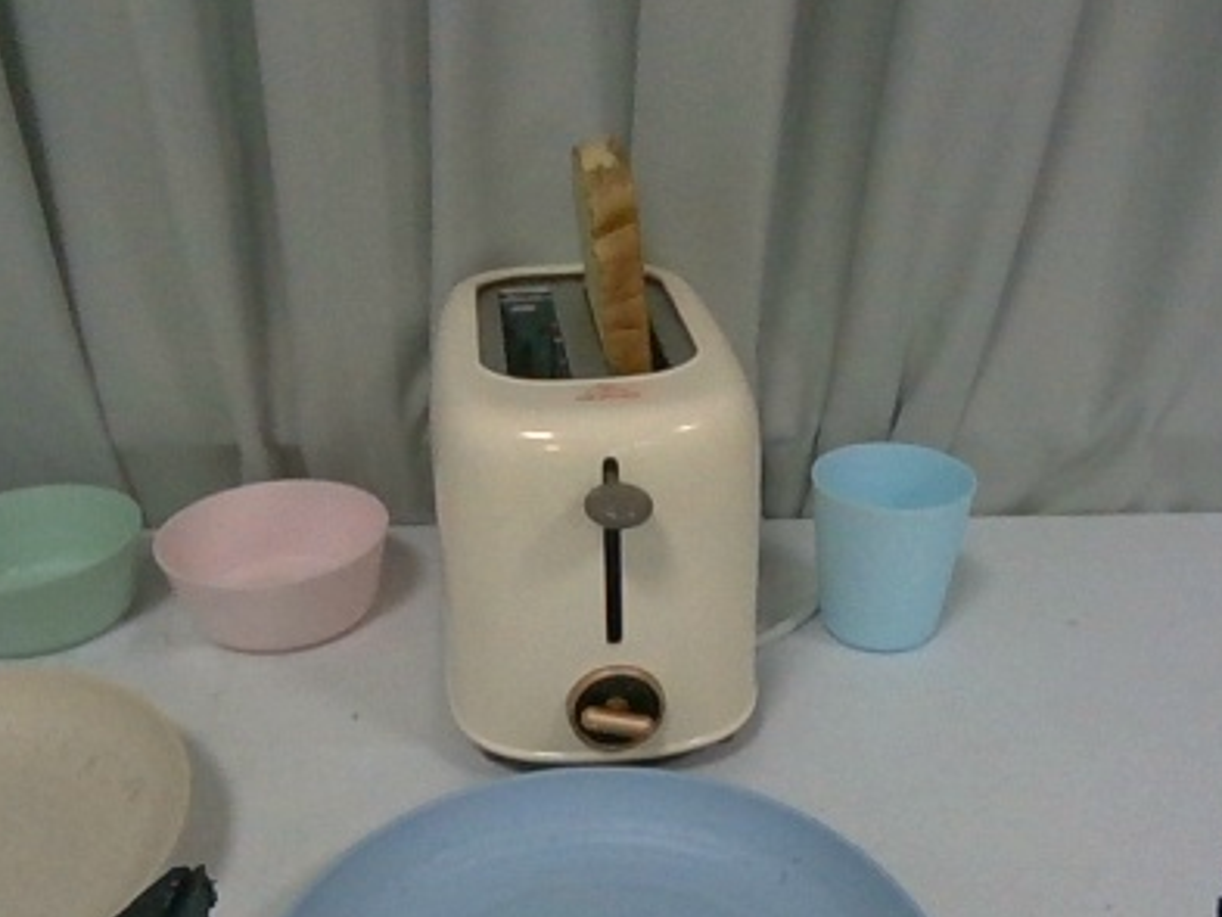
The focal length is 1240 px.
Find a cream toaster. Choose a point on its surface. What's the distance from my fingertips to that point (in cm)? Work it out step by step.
Where the fingertips would meet: pixel (664, 874), depth ≈ 10.0 cm
Cream toaster: pixel (598, 489), depth ≈ 44.2 cm
Ahead = object depth − fingertip depth = 44.2 − 10.0 = 34.2 cm
Right of the fingertips ≈ 0.3 cm
Down from the fingertips ≈ -6.1 cm
Distance = √(ahead² + right² + down²) = √(34.2² + 0.3² + (-6.1)²) = 34.7 cm
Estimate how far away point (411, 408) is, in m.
0.666
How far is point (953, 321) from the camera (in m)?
0.632
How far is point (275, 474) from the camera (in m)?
0.686
